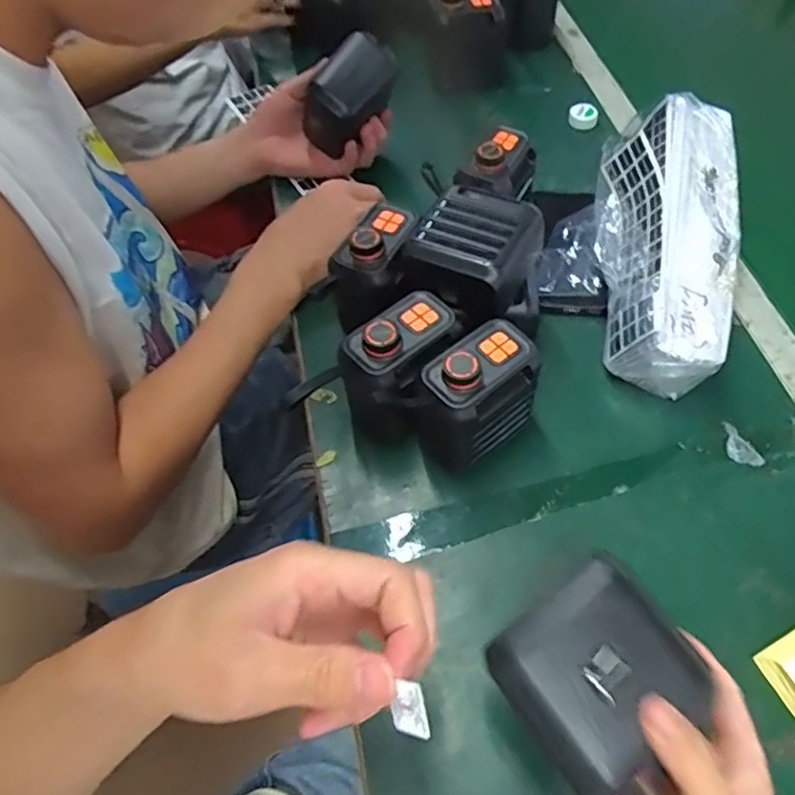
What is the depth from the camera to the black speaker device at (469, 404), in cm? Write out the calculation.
Edge pixels: (419, 436), (538, 350)
True size parallel to the image plane ≈ 10.8 cm
Size in pixels = sqrt((538 - 419)^2 + (436 - 350)^2) = 147 px
Focal length ≈ 630 px
Depth = focal length * true size / size in pixels = 630 * 10.8 / 147 = 46.3 cm
